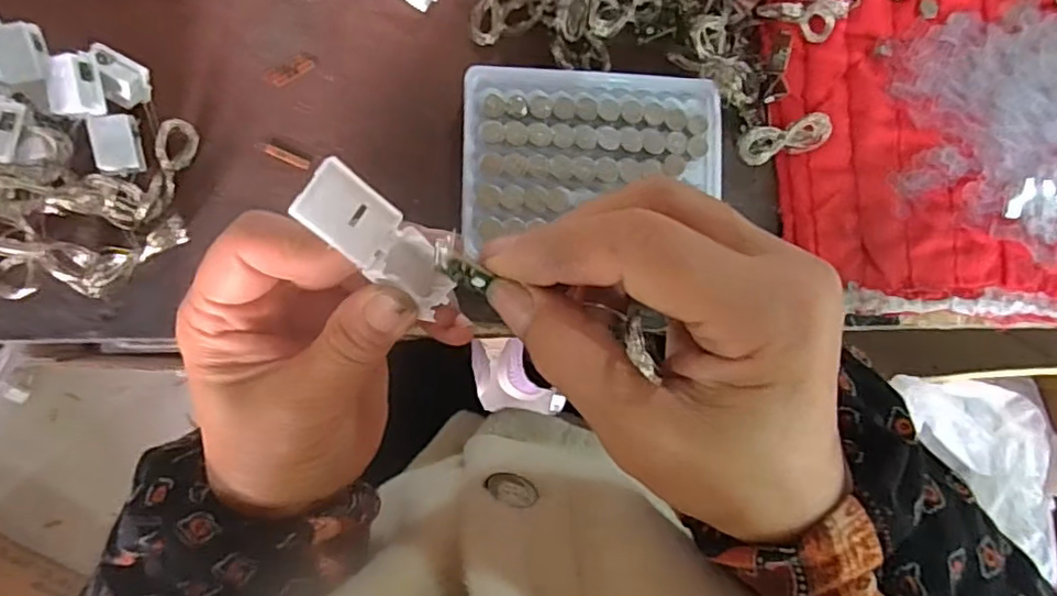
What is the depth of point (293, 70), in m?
0.34
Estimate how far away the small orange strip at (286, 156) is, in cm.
33.9
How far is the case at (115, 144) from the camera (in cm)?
31.6
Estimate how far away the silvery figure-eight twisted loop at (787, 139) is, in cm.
36.1
